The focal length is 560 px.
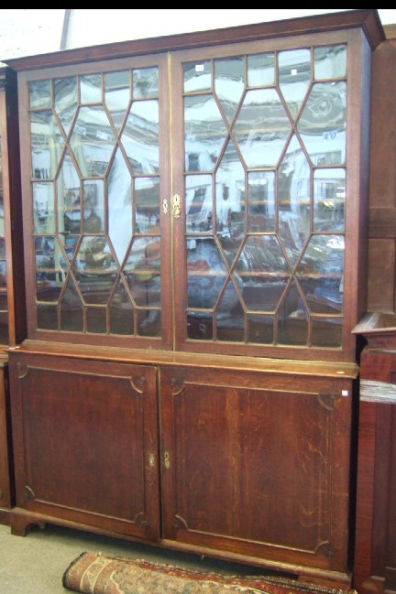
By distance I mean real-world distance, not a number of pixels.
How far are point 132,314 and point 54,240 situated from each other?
447mm

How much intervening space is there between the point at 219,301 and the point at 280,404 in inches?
16.5

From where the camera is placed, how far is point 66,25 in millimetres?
2645

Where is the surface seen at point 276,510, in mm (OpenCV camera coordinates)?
(270, 735, 1933)

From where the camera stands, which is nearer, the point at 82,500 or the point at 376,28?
the point at 376,28

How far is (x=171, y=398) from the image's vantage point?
80.2 inches

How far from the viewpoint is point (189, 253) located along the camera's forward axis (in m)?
2.04

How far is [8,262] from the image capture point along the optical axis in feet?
7.61

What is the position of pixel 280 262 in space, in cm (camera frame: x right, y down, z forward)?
(29, -12, 194)

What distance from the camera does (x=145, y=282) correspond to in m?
2.12

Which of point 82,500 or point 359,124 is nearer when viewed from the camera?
point 359,124

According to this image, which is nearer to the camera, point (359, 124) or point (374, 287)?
point (359, 124)

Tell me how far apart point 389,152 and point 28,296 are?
1517 millimetres

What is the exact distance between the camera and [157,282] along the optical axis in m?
2.10

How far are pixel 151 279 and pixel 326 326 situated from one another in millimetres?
663

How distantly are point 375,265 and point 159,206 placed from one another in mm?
845

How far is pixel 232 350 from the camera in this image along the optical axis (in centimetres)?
202

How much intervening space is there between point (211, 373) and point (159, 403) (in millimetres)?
241

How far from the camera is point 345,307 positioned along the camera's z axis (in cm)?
187

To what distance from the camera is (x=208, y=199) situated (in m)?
2.01

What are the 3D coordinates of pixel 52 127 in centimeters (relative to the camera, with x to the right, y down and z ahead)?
(-57, -66, 220)
